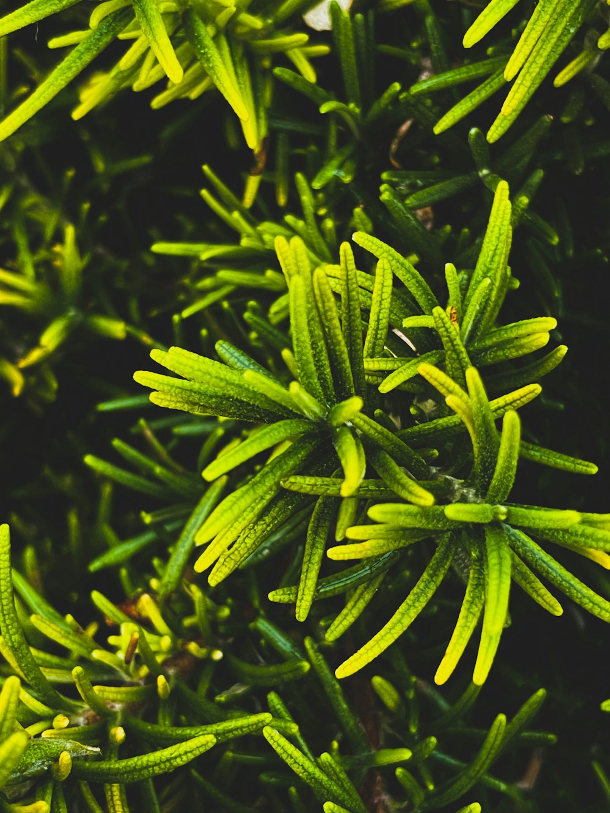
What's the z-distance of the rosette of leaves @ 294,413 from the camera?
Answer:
Around 15.8 cm
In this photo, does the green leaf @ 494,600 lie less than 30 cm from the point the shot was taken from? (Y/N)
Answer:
Y
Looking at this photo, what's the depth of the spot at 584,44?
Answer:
Around 18.9 cm
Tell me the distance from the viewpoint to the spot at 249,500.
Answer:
Around 15.2 cm
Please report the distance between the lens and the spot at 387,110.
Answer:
Around 20.7 cm
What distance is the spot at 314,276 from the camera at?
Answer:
Around 15.1 cm
